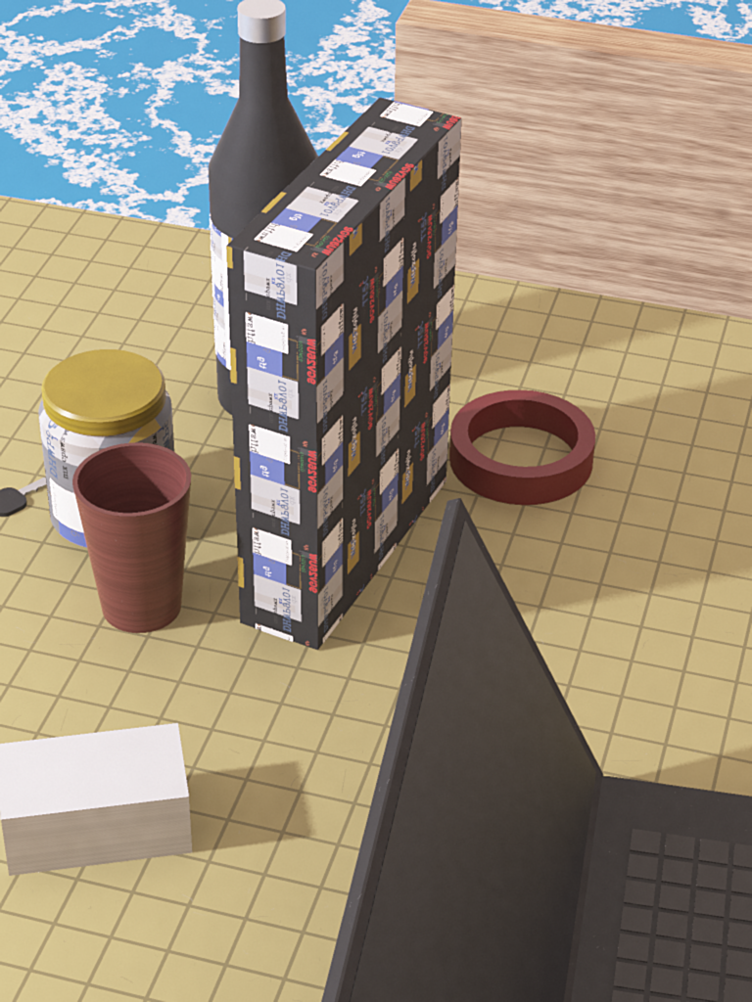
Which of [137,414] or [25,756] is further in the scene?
[137,414]

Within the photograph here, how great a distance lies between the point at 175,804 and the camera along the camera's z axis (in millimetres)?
1163

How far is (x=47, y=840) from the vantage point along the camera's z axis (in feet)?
3.814

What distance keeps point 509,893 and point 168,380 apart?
0.602 m

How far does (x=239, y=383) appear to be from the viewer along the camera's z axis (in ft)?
3.991

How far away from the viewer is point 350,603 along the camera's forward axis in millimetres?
1347

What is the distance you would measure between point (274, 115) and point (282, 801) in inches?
17.62

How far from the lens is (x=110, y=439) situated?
133.1 centimetres

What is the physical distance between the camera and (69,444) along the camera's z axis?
1.334m

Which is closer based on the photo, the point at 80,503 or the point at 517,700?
the point at 517,700

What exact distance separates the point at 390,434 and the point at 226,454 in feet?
0.613

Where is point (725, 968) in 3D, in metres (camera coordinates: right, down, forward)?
(0.184, 0.246, 1.117)

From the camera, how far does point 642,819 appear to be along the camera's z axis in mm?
1197

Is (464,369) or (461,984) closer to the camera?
(461,984)

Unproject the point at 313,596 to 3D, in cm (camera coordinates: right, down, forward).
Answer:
(-3.8, 5.8, 129.2)

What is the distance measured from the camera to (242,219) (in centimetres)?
139.6

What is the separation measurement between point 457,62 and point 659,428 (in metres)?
1.174
